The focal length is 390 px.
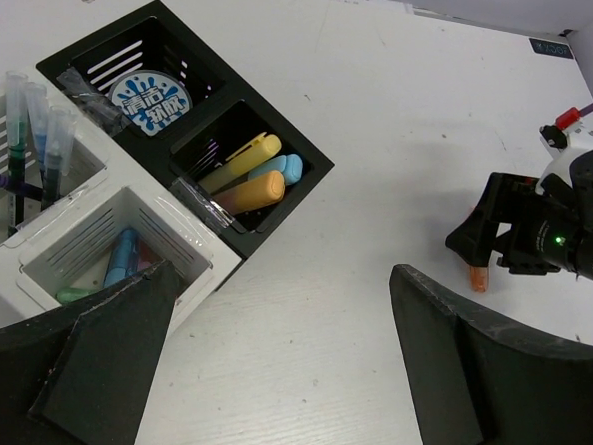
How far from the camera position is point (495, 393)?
70 mm

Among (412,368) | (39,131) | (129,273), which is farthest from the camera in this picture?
(129,273)

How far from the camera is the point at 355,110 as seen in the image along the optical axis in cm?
50.9

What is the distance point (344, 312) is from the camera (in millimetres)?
413

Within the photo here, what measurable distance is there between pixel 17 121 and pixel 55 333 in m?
0.221

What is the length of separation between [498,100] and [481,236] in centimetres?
32.1

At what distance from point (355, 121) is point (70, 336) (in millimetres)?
464

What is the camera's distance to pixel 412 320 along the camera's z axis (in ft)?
0.396

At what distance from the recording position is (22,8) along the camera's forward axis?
399mm

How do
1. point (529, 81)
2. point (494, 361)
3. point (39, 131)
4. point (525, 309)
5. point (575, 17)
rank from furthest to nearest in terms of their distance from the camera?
1. point (575, 17)
2. point (529, 81)
3. point (525, 309)
4. point (39, 131)
5. point (494, 361)

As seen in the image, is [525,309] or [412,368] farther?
[525,309]

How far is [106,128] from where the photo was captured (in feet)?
0.835

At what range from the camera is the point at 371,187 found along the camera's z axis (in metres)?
0.479

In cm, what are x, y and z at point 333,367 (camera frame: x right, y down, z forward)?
(3.7, 14.5, 38.9)

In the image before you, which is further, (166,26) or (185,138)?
(166,26)

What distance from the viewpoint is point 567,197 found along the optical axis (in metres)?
0.369

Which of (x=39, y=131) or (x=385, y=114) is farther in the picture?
(x=385, y=114)

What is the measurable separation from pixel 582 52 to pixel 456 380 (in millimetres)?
961

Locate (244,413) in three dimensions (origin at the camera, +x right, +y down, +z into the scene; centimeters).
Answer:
(-4.7, 17.1, 34.8)

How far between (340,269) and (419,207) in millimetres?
144

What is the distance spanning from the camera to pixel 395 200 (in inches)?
19.08

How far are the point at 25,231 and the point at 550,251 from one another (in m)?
0.418

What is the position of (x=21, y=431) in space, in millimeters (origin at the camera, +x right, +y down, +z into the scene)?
(-50, 38, 70)
